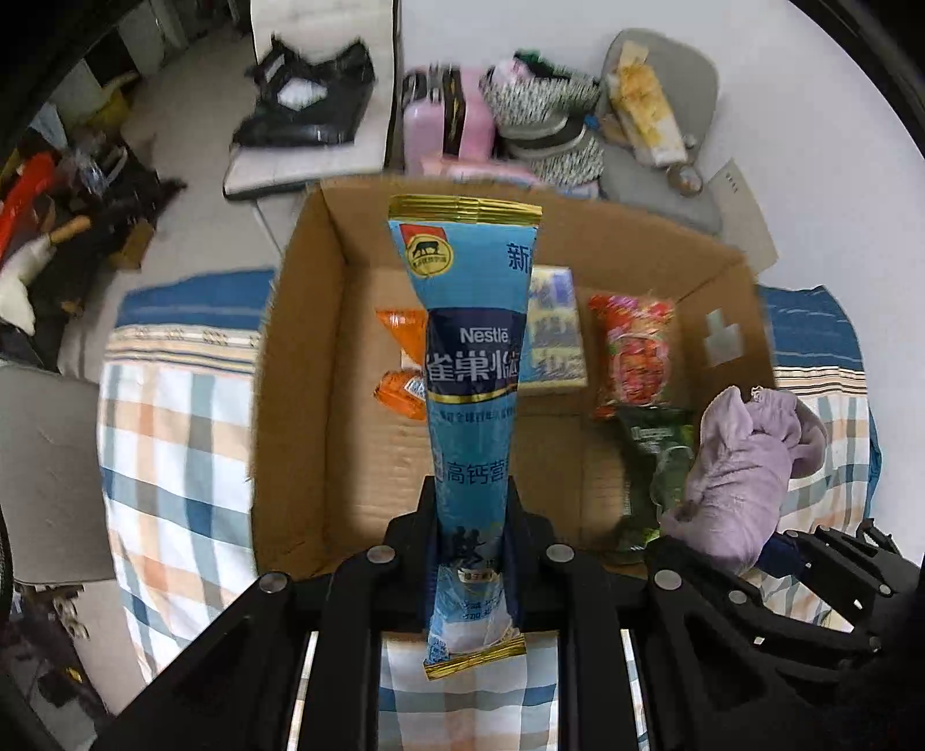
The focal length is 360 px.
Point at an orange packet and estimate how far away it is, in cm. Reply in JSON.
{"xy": [403, 392], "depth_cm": 22.0}
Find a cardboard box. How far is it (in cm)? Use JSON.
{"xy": [339, 465], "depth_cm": 24.3}
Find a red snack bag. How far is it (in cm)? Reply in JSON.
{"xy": [634, 324], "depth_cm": 25.8}
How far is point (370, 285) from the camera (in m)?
0.27
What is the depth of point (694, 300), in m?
0.28
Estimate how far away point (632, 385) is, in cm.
25.2
